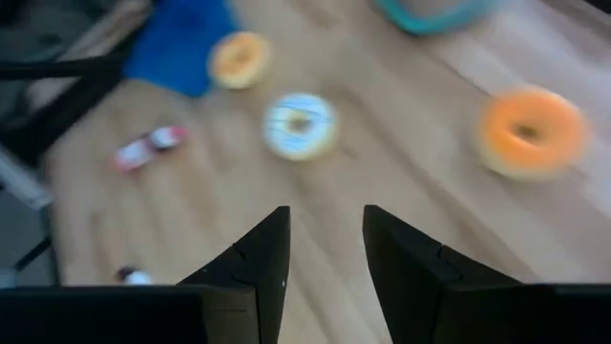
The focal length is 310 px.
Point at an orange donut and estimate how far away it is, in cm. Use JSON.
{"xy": [533, 130], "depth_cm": 27.0}
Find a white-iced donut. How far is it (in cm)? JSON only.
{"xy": [300, 123], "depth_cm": 35.6}
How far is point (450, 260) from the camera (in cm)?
6.7
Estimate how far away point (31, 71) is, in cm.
46.5
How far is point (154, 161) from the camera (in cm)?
45.7
